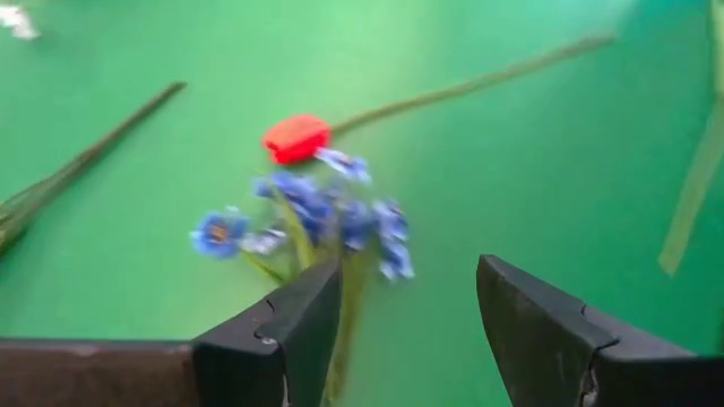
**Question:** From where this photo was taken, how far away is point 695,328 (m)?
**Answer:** Roughly 0.321 m

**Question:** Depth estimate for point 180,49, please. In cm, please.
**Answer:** Roughly 30.9 cm

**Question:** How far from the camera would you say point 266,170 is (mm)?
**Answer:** Roughly 302 mm

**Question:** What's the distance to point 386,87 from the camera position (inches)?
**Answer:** Roughly 12.7 in

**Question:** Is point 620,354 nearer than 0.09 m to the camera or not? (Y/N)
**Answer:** Y

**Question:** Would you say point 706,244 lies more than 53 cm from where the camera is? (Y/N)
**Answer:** N

